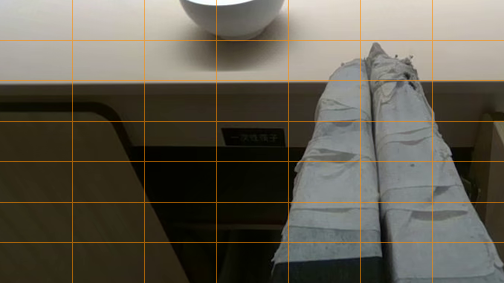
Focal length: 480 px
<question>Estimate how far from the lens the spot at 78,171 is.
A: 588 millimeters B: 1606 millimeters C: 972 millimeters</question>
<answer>A: 588 millimeters</answer>
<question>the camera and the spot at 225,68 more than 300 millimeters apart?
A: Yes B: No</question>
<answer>A: Yes</answer>
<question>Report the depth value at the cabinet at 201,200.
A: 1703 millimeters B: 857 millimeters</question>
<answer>B: 857 millimeters</answer>
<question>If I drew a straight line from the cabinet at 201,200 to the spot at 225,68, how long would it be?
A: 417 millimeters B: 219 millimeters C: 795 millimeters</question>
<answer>A: 417 millimeters</answer>
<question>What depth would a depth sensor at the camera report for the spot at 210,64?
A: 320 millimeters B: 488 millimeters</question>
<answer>B: 488 millimeters</answer>
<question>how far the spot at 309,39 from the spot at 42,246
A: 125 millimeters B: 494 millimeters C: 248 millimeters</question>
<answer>B: 494 millimeters</answer>
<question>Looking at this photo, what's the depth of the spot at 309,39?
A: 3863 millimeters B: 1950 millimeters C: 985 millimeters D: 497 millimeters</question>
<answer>D: 497 millimeters</answer>
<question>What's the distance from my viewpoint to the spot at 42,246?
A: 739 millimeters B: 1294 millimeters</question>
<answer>A: 739 millimeters</answer>
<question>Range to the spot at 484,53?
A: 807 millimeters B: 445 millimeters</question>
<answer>B: 445 millimeters</answer>
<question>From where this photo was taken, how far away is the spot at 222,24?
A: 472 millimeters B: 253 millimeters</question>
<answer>A: 472 millimeters</answer>
